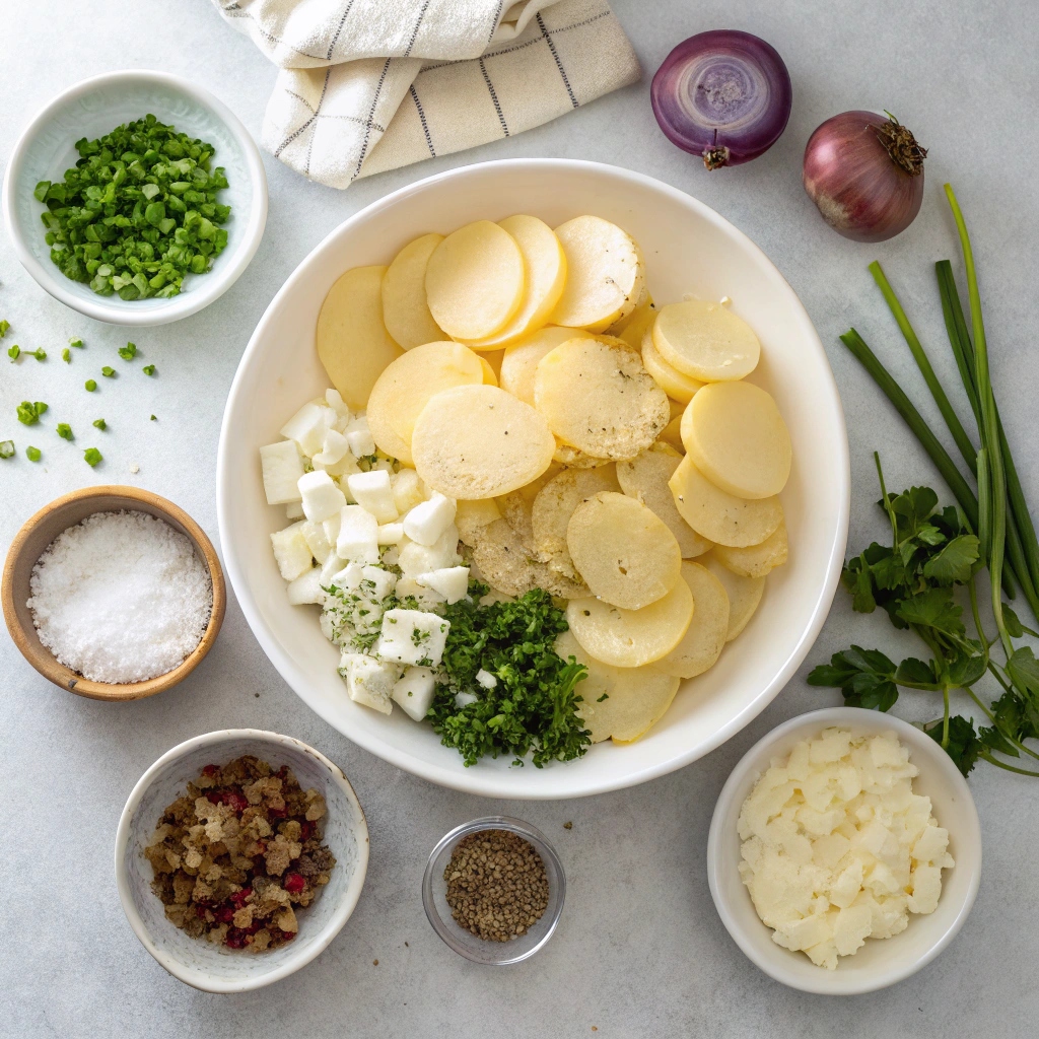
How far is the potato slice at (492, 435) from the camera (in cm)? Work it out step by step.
Endpoints: (411, 442), (555, 442)
Actual size ≈ 6.6 cm
Size in pixels = 555 - 411 = 144 px
Focal length ≈ 1670 px
Depth = focal length · actual size / size in pixels = 1670 · 6.6 / 144 = 76.5 cm
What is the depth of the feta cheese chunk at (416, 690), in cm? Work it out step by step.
Endpoints: (432, 673), (403, 710)
Actual size ≈ 2.2 cm
Size in pixels = √((432 - 403)² + (710 - 673)²) = 47 px
Depth = focal length · actual size / size in pixels = 1670 · 2.2 / 47 = 78.2 cm
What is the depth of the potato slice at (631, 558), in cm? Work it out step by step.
Endpoints: (590, 496), (658, 599)
Actual size ≈ 5.7 cm
Size in pixels = √((658 - 590)² + (599 - 496)²) = 123 px
Depth = focal length · actual size / size in pixels = 1670 · 5.7 / 123 = 77.4 cm
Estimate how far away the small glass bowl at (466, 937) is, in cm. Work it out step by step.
Endpoints: (493, 816), (493, 964)
Actual size ≈ 7.1 cm
Size in pixels = 964 - 816 = 148 px
Depth = focal length · actual size / size in pixels = 1670 · 7.1 / 148 = 80.1 cm
